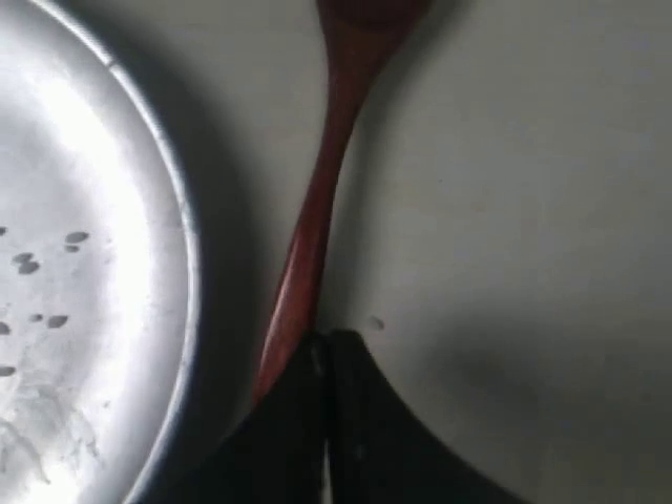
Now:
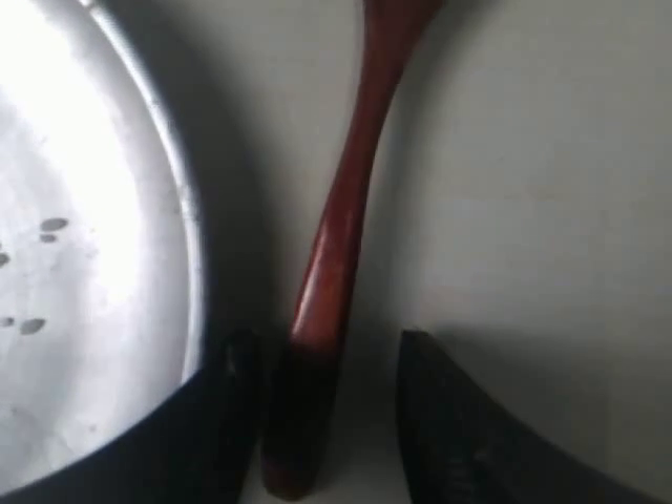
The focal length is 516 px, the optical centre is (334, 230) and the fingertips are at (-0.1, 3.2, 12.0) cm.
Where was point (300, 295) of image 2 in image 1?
[278, 289]
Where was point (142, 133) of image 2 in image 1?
[149, 162]
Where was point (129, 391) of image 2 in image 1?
[136, 372]
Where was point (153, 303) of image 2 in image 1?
[157, 300]
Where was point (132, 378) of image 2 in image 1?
[139, 362]
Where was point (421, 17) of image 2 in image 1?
[373, 65]
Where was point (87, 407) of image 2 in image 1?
[102, 387]
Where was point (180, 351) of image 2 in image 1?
[180, 337]
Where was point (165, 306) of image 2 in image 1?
[167, 301]
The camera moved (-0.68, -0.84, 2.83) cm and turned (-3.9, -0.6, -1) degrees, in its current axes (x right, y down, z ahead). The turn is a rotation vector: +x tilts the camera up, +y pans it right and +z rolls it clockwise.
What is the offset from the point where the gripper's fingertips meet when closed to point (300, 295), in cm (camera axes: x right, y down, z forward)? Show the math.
Match in image 1: (278, 289)
Lens distortion: small
With the camera's turn undone = (278, 289) rotated by (3.9, 0.6, 1) degrees = (283, 253)
Shift in y = 253 − 295 = -42 px
Pixels from centre = 253 − 230 = 23 px
Depth = (focal length × move down − pixels from centre × move ahead) ÷ shift = (516 × (-0.84) − 23 × 2.83) ÷ (-42) = (-433.44 − 65.09) ÷ (-42) = -498.53 ÷ (-42) = 11.9 cm
Right of the camera = (x − centre x) × depth ÷ focal length = (300 − 334) × 11.9 ÷ 516 = -0.8 cm
Down from the camera = (y − centre y) × depth ÷ focal length = (295 − 230) × 11.9 ÷ 516 = 1.5 cm
Offset = (right, down, depth) − fingertips = (-0.8, 1.5, 11.9) − (-0.1, 3.2, 12.0) = (-0.7, -1.7, -0.1) cm
If I closed now, would that point be between the fingertips? maybe
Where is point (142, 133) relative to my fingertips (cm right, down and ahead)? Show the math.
Match in image 1: (149, 162)
Lens distortion: small
With the camera's turn undone = (149, 162) rotated by (3.9, 0.6, 1) degrees = (155, 123)
Shift in x = 155 − 142 = 13 px
Pixels from centre = 155 − 334 = -179 px
Depth = (focal length × move right − pixels from centre × move ahead) ÷ shift = (516 × (-0.68) − (-179) × 2.83) ÷ 13 = (-350.88 − (-506.57)) ÷ 13 = 155.69 ÷ 13 = 12.0 cm
Right of the camera = (x − centre x) × depth ÷ focal length = (142 − 334) × 12.0 ÷ 516 = -4.5 cm
Down from the camera = (y − centre y) × depth ÷ focal length = (133 − 230) × 12.0 ÷ 516 = -2.3 cm
Offset = (right, down, depth) − fingertips = (-4.5, -2.3, 12.0) − (-0.1, 3.2, 12.0) = (-4.4, -5.5, 0.0) cm
If I closed now, would that point be between the fingertips? no
